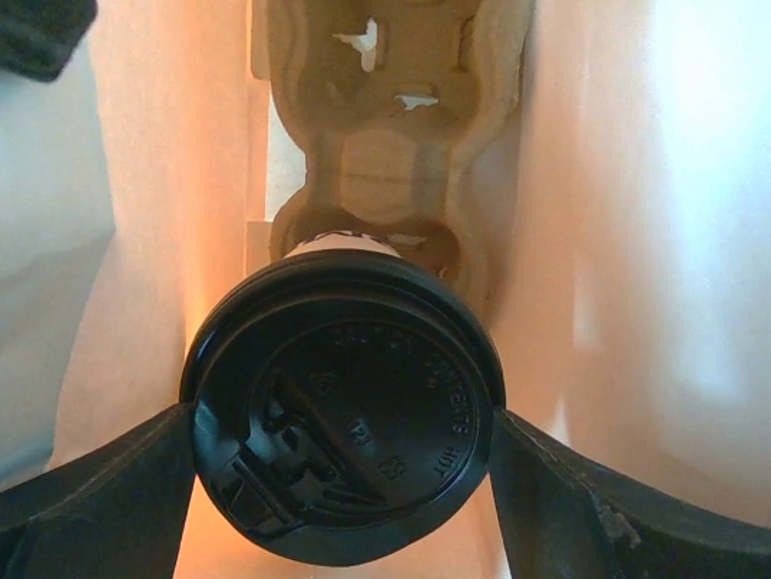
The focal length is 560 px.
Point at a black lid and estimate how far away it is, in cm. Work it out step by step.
Position in the image: (341, 379)
Endpoints: (200, 475), (484, 333)
Span in the image = sqrt((484 - 200)^2 + (475 - 333)^2) = 318 px
Real span ≈ 7.9 cm
Depth = focal length * real span / span in the image = 560 * 7.9 / 318 = 13.9 cm
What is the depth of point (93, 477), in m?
0.092
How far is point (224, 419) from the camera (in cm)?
13.8
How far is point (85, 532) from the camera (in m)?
0.084
